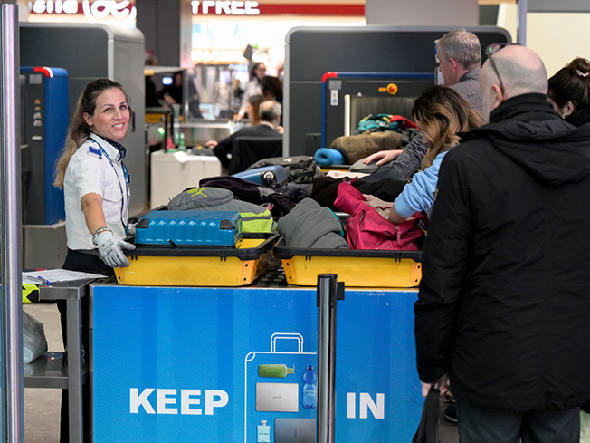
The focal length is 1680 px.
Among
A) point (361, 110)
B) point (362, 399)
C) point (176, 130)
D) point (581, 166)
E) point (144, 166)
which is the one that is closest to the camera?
point (581, 166)

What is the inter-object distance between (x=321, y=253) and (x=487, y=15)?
1286 inches

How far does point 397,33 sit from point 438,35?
1.09 feet

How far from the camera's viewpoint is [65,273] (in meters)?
5.63

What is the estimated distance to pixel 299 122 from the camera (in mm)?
13836

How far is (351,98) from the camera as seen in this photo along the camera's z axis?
12.2 meters

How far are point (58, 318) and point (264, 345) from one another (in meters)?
6.60

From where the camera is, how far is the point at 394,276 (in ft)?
17.3

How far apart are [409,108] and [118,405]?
7.24 m

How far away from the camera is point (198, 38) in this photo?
39.8 meters

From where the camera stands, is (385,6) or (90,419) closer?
(90,419)

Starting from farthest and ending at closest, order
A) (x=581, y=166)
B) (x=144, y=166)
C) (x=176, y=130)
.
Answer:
(x=176, y=130)
(x=144, y=166)
(x=581, y=166)

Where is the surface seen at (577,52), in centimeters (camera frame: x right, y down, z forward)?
(534, -320, 3166)

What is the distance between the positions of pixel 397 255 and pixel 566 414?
1.27 meters

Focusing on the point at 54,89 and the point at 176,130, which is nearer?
the point at 54,89

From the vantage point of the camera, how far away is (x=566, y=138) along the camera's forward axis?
382 cm

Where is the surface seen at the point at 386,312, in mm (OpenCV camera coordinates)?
(288, 286, 5253)

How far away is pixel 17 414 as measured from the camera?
4451mm

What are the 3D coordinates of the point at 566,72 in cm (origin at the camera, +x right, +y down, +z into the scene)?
(96, -53, 592)

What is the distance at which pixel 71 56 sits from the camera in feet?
46.3

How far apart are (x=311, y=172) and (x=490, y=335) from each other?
443 cm

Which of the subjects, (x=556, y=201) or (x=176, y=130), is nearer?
(x=556, y=201)

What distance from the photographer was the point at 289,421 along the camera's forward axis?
5.28 metres
